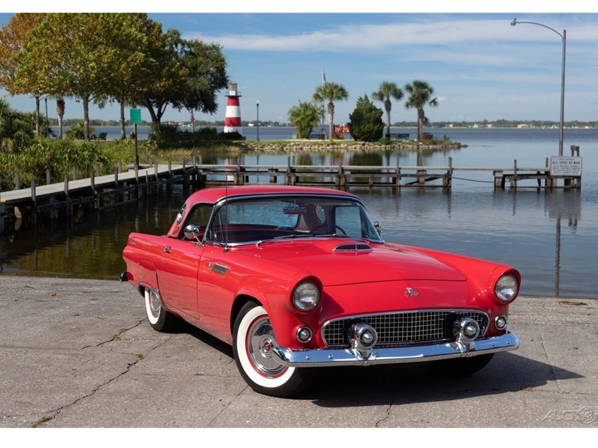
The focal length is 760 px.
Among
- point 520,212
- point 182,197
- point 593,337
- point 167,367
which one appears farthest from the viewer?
point 182,197

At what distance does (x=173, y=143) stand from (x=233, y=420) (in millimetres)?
70516

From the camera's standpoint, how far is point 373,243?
7.13 metres

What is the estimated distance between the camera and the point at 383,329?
5.65 meters

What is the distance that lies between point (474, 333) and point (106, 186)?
28.9 meters

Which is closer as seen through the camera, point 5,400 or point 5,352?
point 5,400

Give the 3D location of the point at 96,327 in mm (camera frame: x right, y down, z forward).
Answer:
(-2151, 1099, 8091)

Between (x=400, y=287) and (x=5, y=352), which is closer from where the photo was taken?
(x=400, y=287)

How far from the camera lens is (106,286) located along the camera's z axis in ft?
37.5

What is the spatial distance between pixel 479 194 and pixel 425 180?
511cm

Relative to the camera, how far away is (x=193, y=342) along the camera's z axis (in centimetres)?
756

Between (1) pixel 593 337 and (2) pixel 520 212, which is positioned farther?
(2) pixel 520 212

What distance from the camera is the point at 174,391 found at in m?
5.85

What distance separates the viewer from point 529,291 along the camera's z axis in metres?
14.6

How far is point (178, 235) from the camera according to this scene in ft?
24.9

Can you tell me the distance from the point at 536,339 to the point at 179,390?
3.87m

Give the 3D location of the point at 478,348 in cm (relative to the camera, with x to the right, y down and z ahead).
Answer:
(137, 95, 582)

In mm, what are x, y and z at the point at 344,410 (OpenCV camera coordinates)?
(326, 1326, 5437)

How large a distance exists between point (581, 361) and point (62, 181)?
29.1 m

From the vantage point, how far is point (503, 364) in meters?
6.86

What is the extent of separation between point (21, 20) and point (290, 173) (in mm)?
31331

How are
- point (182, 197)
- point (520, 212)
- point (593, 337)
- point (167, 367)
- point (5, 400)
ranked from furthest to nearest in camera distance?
point (182, 197) > point (520, 212) > point (593, 337) > point (167, 367) > point (5, 400)

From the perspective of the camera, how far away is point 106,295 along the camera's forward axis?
1042 cm
